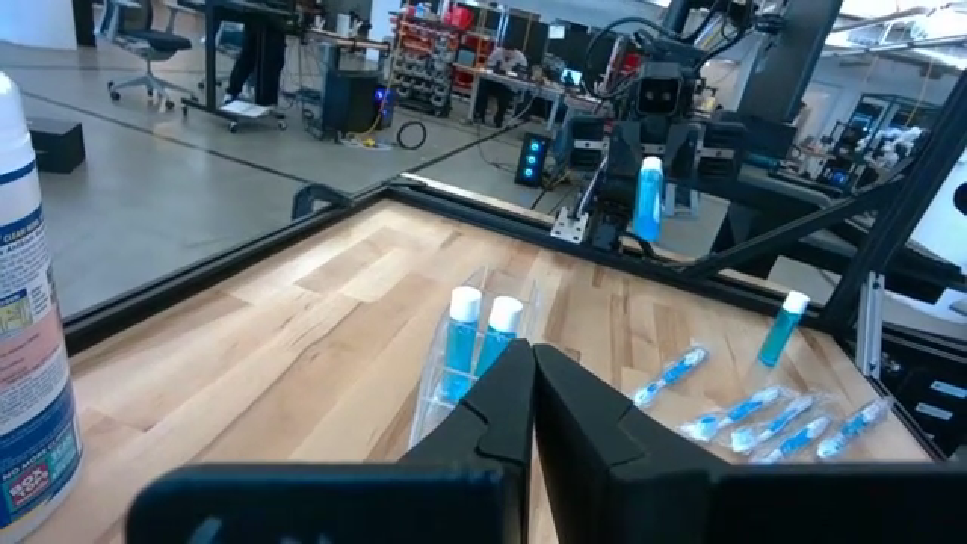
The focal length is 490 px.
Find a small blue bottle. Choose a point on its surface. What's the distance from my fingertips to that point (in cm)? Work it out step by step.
Where the fingertips would meet: at (533, 361), depth ≈ 11.0 cm
Small blue bottle: at (797, 301), depth ≈ 52.4 cm
Ahead = object depth − fingertip depth = 52.4 − 11.0 = 41.4 cm
Right of the fingertips ≈ 32.4 cm
Down from the fingertips ≈ 0.9 cm
Straight-line distance = √(ahead² + right² + down²) = √(41.4² + 32.4² + 0.9²) = 52.6 cm
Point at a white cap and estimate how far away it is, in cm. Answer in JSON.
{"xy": [464, 296], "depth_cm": 34.3}
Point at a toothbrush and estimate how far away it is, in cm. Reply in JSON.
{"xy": [697, 354], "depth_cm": 52.0}
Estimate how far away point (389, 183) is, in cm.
73.6
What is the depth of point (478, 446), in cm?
6.2
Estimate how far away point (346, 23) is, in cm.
373.0
